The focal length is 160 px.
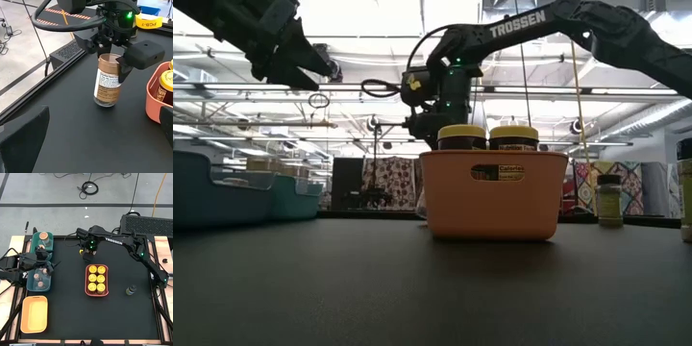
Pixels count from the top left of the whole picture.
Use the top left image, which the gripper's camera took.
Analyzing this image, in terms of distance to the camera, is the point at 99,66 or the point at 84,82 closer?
the point at 99,66

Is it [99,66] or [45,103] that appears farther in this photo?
[45,103]

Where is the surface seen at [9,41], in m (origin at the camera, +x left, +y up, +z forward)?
(1.211, 0.708, 2.450)

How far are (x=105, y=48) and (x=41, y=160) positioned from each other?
26.5cm

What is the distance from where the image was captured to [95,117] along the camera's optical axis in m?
0.366

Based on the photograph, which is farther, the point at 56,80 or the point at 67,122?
the point at 56,80

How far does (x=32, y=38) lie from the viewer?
2.471m

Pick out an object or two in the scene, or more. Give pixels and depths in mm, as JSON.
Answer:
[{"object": "tan-lidded spice jar", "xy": [107, 86], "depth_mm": 335}]

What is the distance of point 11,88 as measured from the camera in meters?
1.694

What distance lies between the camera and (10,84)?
1740 mm

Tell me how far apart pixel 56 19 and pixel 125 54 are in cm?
301.3

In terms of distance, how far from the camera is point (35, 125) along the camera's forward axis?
0.285 feet

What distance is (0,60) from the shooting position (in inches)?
82.52

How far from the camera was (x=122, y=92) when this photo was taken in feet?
1.368

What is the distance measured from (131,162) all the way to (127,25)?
249 mm

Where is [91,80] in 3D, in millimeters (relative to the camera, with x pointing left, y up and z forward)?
(-15, 19, 460)

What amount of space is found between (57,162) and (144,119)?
0.209 m

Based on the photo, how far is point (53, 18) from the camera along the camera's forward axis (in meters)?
3.013
